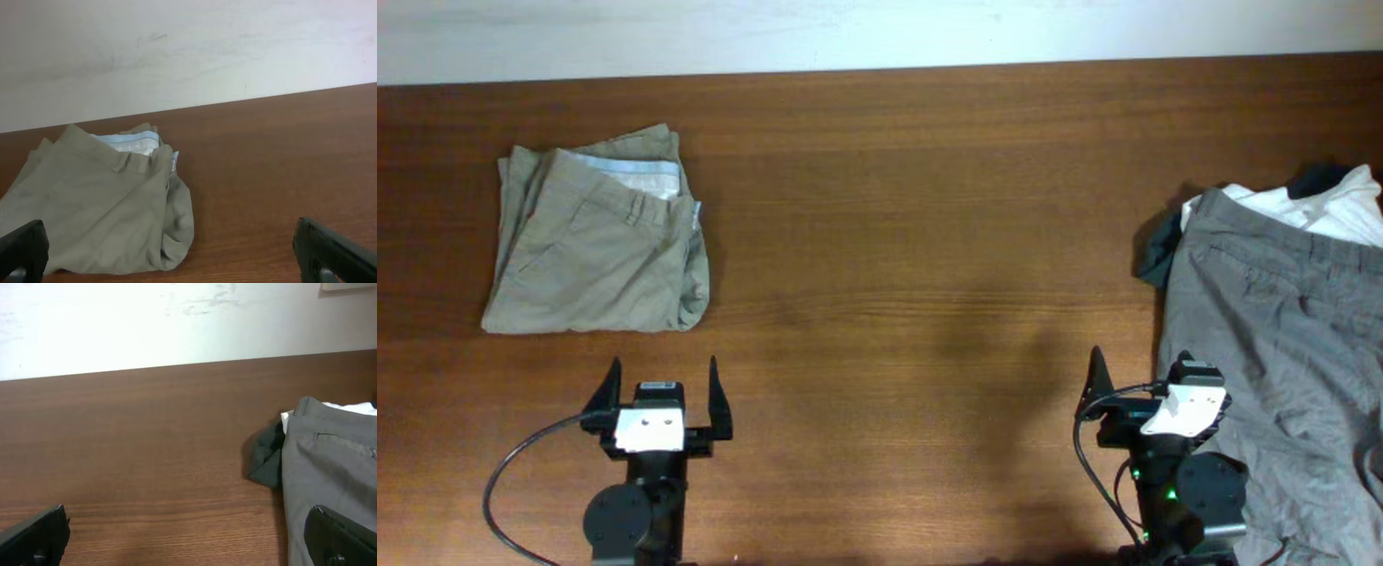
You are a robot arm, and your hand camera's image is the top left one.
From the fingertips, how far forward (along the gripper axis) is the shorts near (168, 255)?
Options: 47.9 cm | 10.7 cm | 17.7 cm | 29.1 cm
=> 10.7 cm
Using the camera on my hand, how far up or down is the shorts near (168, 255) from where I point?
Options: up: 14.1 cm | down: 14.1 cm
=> down: 14.1 cm
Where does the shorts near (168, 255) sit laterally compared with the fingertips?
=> left: 0.4 cm
